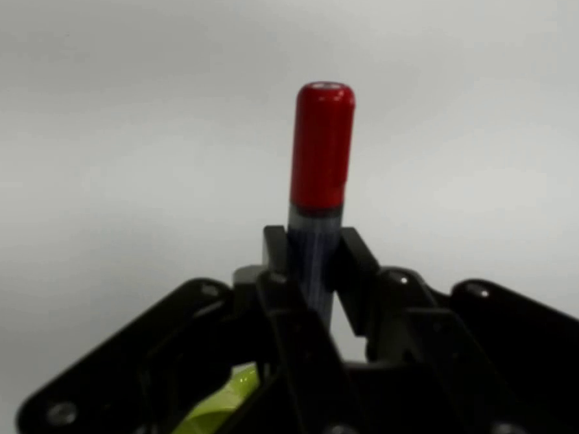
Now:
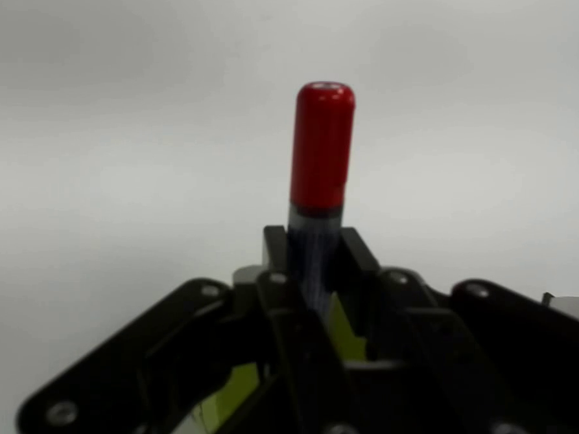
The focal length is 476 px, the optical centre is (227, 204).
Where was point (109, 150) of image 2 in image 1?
[88, 225]
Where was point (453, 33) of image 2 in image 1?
[449, 128]
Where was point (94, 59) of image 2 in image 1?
[87, 138]
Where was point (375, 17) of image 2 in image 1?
[370, 109]
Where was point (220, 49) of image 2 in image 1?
[208, 134]
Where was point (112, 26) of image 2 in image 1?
[108, 107]
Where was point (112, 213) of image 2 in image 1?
[82, 283]
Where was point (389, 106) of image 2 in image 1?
[367, 199]
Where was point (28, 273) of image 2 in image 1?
[0, 331]
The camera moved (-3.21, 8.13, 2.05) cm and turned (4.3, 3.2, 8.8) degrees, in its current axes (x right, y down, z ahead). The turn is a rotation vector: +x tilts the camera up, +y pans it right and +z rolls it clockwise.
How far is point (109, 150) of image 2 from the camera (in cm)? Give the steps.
In image 1: (88, 225)
Lens distortion: small
Corrected for the turn = (88, 225) rotated by (-4.3, -3.2, -8.8) degrees = (65, 285)
Disparity in y = 285 − 150 = 135 px
Pixels from centre = 285 − 204 = 81 px
Depth = (focal length × move down − pixels from centre × move ahead) ÷ disparity = (476 × 8.13 − 81 × 2.05) ÷ 135 = (3869.88 − 166.05) ÷ 135 = 3703.83 ÷ 135 = 27.4 cm
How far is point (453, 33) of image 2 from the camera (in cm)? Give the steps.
In image 1: (449, 128)
Lens distortion: small
Corrected for the turn = (449, 128) rotated by (-4.3, -3.2, -8.8) degrees = (404, 136)
Disparity in y = 136 − 33 = 103 px
Pixels from centre = 136 − 204 = -68 px
Depth = (focal length × move down − pixels from centre × move ahead) ÷ disparity = (476 × 8.13 − (-68) × 2.05) ÷ 103 = (3869.88 − (-139.4)) ÷ 103 = 4009.28 ÷ 103 = 38.9 cm
